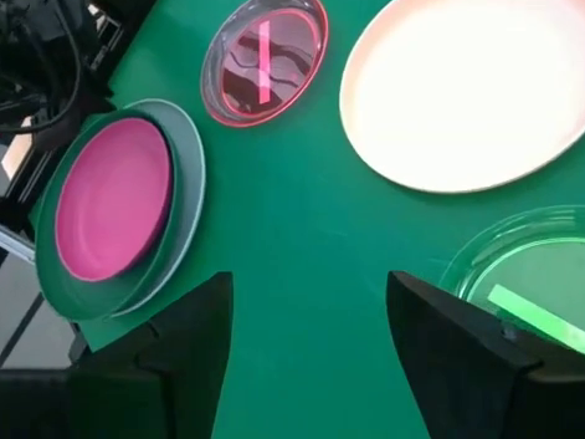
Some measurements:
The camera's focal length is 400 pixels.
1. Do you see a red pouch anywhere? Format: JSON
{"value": false}
2. Can the camera see the small translucent green plastic plate right now? Format: JSON
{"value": true}
